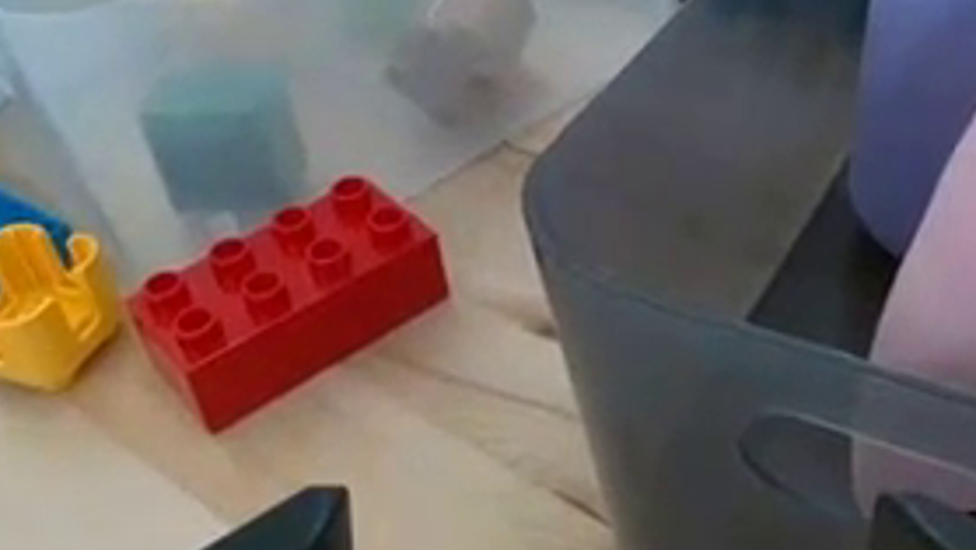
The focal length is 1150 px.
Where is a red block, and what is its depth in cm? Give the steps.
Position in the image: (309, 285)
Edge pixels: (161, 368), (419, 219)
Apparent size = √((419 - 161)² + (368 - 219)²) = 298 px
Actual size ≈ 6.4 cm
Depth = focal length × actual size / apparent size = 1150 × 6.4 / 298 = 24.7 cm
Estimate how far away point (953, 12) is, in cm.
20.4
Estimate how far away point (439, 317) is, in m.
0.265
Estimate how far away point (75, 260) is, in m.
0.265
